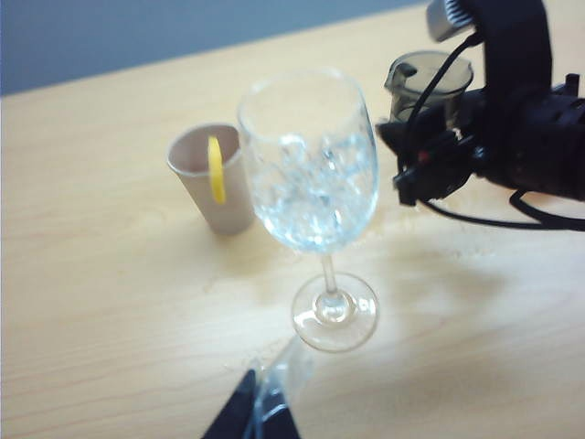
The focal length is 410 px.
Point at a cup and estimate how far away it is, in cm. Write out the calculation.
Location: (228, 219)
Endpoints: (198, 125), (219, 233)
Size in the image = √((219 − 198)² + (233 − 125)²) = 110 px
Actual size ≈ 10.9 cm
Depth = focal length × actual size / size in the image = 410 × 10.9 / 110 = 40.6 cm
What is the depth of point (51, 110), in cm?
67.7
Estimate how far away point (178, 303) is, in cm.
38.3
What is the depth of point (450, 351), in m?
0.315
